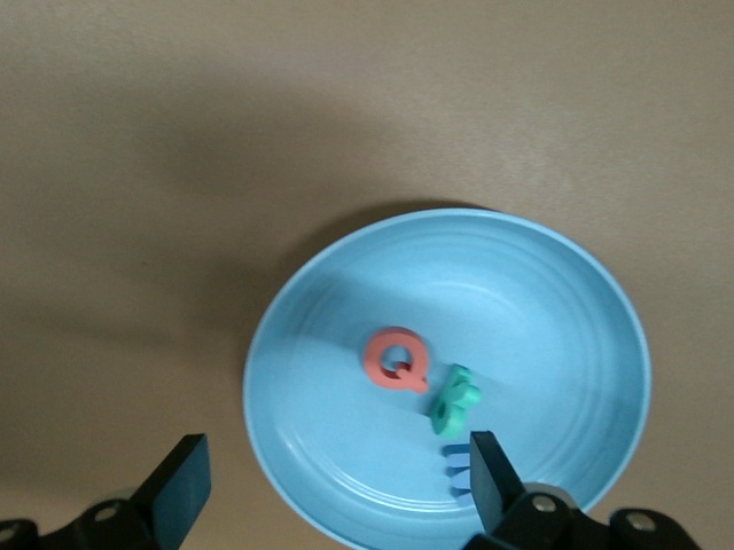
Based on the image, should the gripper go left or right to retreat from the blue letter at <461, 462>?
left

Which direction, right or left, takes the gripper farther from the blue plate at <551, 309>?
left

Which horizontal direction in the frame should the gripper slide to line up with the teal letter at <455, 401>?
right

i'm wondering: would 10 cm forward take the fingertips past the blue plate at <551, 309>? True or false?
true

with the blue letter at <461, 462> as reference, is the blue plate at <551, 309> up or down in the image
up

